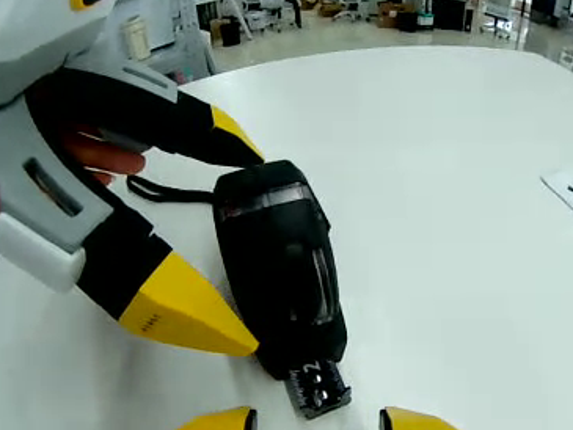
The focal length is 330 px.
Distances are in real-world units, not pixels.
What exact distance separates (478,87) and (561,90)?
0.18 meters

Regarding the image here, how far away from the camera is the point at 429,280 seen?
6.40 inches

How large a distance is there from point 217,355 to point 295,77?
0.28m

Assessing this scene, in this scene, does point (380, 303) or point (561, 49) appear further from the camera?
point (561, 49)

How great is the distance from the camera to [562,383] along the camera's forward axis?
11.0cm

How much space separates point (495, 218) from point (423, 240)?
5.9 cm

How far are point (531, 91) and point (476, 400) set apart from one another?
38.3 centimetres

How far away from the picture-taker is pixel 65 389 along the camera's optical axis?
0.14 m

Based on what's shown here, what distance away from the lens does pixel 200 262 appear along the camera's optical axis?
185mm

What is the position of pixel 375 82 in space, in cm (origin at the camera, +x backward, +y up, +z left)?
(-31.4, 13.9, -8.8)

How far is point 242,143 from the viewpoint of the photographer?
0.474 feet

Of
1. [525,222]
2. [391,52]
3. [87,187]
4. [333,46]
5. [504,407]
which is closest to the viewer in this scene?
[87,187]

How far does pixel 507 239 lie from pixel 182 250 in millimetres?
201

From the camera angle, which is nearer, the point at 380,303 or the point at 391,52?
the point at 380,303

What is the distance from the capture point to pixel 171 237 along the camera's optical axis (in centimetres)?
20.0

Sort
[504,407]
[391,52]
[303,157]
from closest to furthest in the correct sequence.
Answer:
[504,407] < [303,157] < [391,52]

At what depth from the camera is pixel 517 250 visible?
6.61 inches

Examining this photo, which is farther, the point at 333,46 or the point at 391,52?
the point at 333,46

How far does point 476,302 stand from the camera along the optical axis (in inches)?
5.91

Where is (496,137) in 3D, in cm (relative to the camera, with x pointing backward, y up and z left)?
(-24.6, 7.5, -18.2)

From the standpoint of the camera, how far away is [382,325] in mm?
149

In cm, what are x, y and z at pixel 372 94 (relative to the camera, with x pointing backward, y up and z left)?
(-29.6, 11.6, -7.9)

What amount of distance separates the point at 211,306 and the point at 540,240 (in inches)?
8.03
